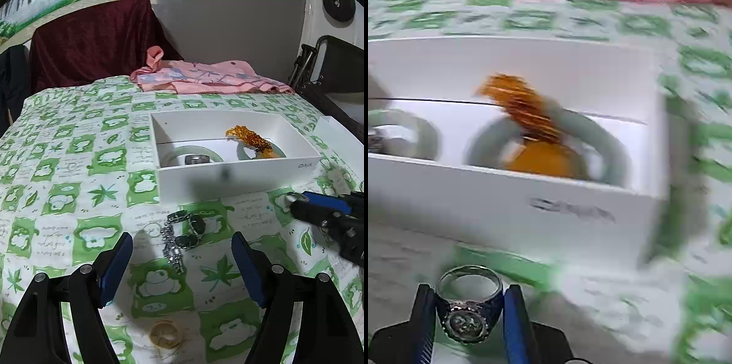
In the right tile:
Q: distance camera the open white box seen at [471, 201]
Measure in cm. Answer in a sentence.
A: The open white box seen at [471, 201] lies at roughly 13.0 cm from the camera.
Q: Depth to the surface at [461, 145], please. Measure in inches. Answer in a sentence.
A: Along the camera's viewing axis, the surface at [461, 145] is 7.5 in out.
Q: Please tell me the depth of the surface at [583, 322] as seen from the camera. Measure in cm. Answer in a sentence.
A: The surface at [583, 322] appears at a camera distance of 12.7 cm.
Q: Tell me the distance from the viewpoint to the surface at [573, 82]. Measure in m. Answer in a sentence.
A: Measured from the camera, the surface at [573, 82] is 0.190 m away.
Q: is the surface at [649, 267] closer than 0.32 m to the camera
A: Yes.
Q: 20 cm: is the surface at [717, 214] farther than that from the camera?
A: No.
